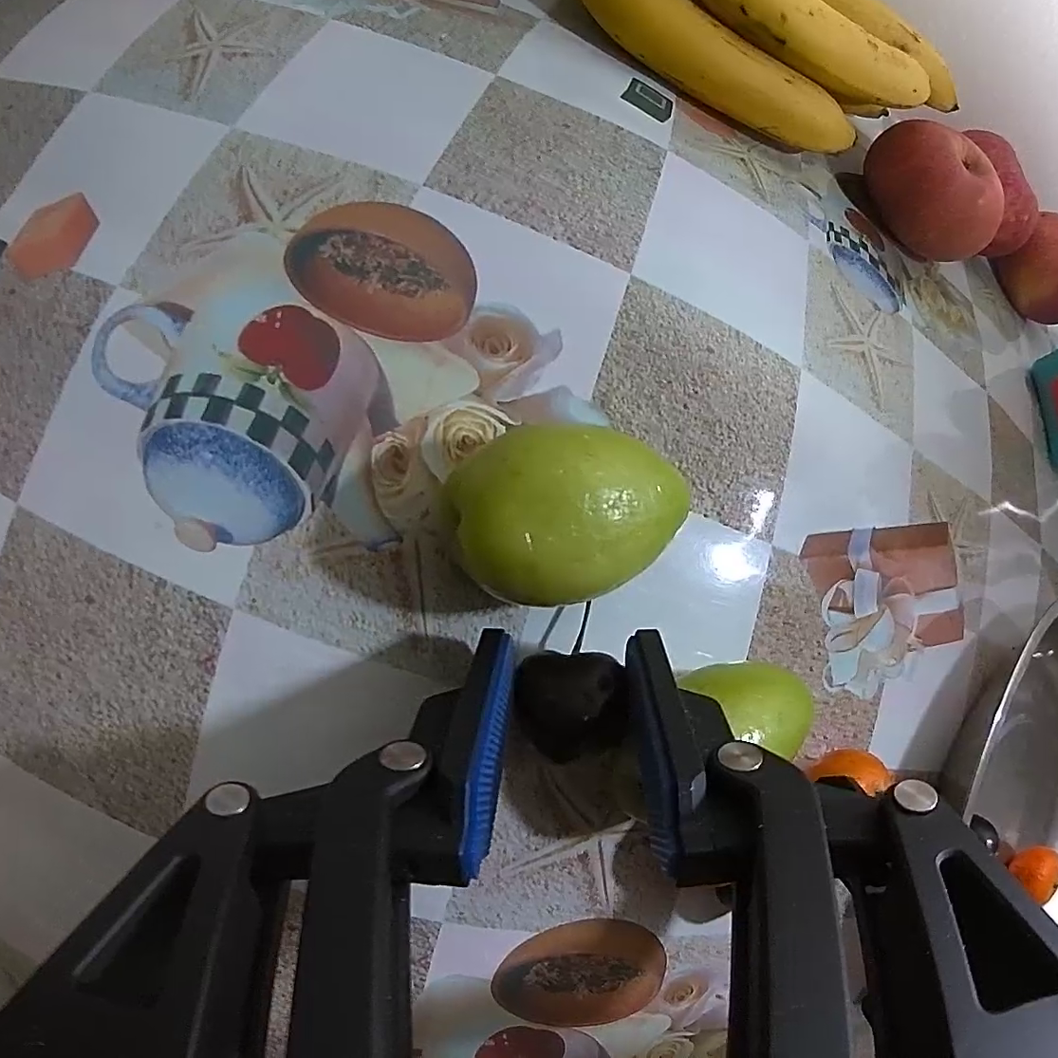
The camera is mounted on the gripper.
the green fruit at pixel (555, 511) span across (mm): 35
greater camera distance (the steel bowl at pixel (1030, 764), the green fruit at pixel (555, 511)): steel bowl
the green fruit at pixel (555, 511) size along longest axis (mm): 51
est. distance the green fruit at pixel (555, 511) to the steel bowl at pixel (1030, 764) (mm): 311
